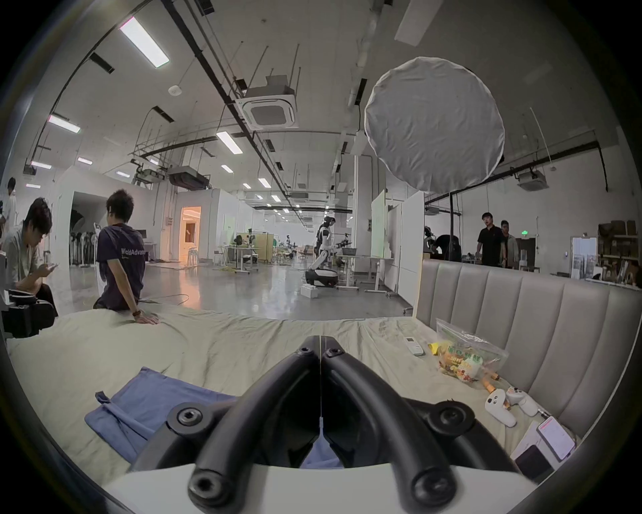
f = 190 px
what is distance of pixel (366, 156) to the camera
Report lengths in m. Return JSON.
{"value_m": 5.80}

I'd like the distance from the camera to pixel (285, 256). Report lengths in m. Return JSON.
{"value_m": 6.91}

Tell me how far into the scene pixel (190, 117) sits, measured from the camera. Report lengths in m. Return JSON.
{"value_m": 3.82}

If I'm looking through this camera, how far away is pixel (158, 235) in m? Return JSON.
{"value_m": 5.41}

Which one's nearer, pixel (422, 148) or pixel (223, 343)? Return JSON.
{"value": "pixel (223, 343)"}

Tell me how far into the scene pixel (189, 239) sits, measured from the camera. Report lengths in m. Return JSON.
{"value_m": 6.37}

